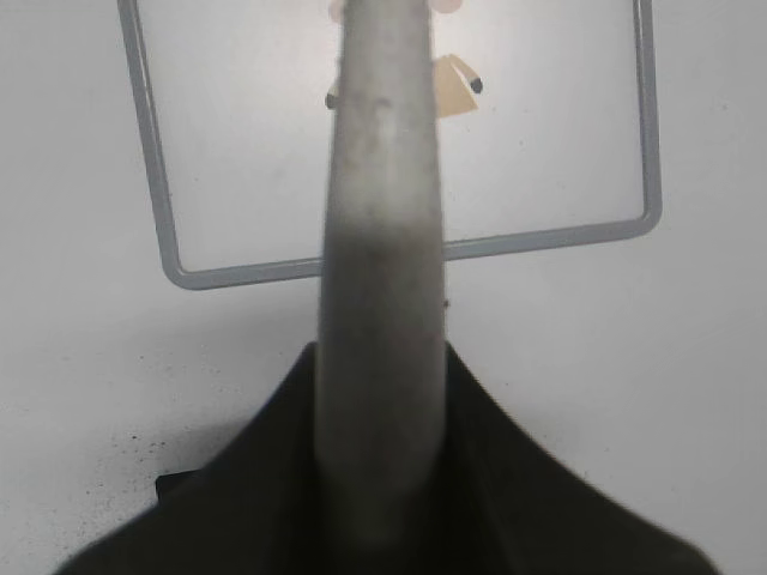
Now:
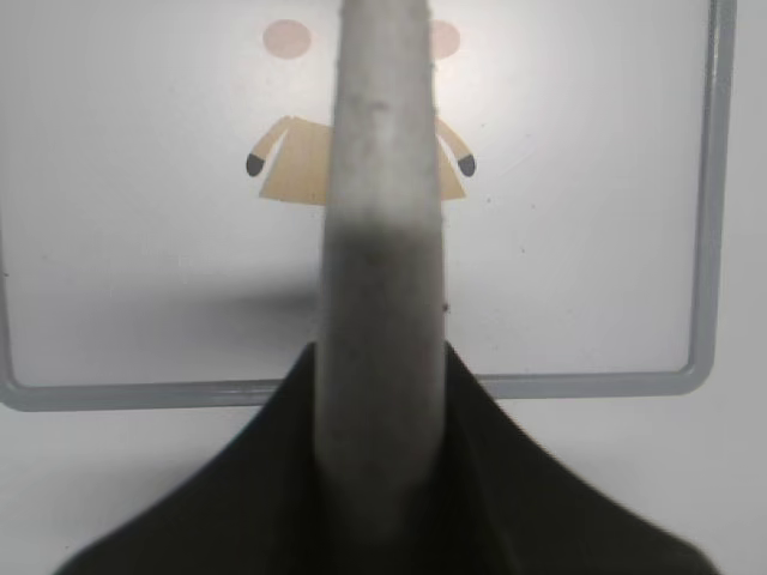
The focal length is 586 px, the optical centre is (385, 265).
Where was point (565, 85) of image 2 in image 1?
[538, 22]
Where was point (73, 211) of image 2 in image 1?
[211, 146]
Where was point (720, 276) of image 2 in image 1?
[661, 146]
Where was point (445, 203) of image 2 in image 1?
[460, 116]
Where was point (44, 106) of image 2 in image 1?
[185, 74]
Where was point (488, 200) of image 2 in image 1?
[493, 108]
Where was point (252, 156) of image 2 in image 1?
[329, 95]
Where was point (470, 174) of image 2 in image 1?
[479, 91]
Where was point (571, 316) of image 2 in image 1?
[558, 185]
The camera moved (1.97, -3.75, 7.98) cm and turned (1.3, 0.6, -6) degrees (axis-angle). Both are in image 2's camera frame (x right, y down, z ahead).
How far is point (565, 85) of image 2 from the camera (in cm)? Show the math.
Match in image 1: (538, 22)
Lens distortion: small
Corrected for the turn = (538, 22) rotated by (-1.3, -0.6, 6) degrees = (554, 55)
Parallax in y = 55 − 85 = -30 px
Pixels from centre = 55 − 265 = -210 px
Depth = (focal length × move down − pixels from centre × move ahead) / parallax = (586 × (-3.75) − (-210) × 7.98) / (-30) = (-2197.5 − (-1675.8)) / (-30) = -521.7 / (-30) = 17.4 cm
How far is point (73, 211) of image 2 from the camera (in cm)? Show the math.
Match in image 1: (211, 146)
Lens distortion: small
Corrected for the turn = (211, 146) rotated by (-1.3, -0.6, 6) degrees = (218, 142)
Parallax in x = 218 − 73 = 145 px
Pixels from centre = 218 − 385 = -167 px
Depth = (focal length × move right − pixels from centre × move ahead) / parallax = (586 × 1.97 − (-167) × 7.98) / 145 = (1154.42 − (-1332.66)) / 145 = 2487.08 / 145 = 17.2 cm
